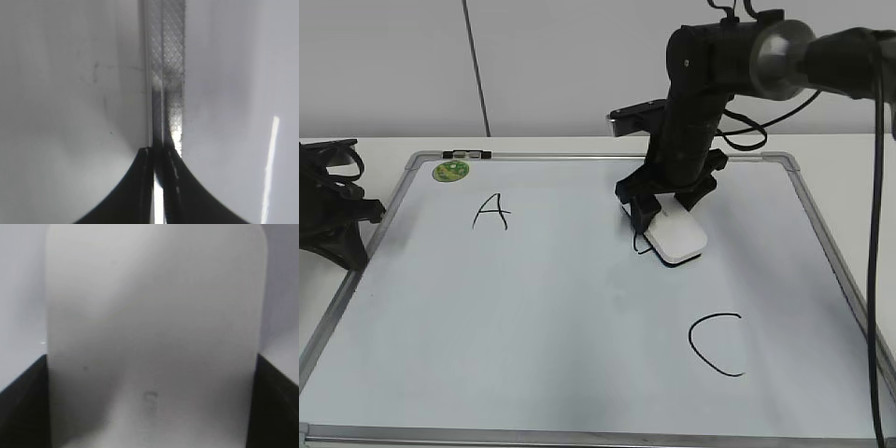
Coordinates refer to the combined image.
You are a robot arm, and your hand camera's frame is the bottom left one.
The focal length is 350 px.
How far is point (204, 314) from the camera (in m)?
0.098
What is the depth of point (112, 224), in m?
0.096
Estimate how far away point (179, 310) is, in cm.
9.8
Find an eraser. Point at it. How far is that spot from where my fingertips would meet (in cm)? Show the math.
Where the fingertips would meet: pixel (147, 375), depth ≈ 12.1 cm
Eraser: pixel (154, 322), depth ≈ 9.8 cm
Forward = object depth − fingertip depth = 9.8 − 12.1 = -2.3 cm
Right of the fingertips ≈ 0.2 cm
Down from the fingertips ≈ -2.0 cm
Straight-line distance = √(forward² + right² + down²) = √((-2.3)² + 0.2² + (-2.0)²) = 3.1 cm
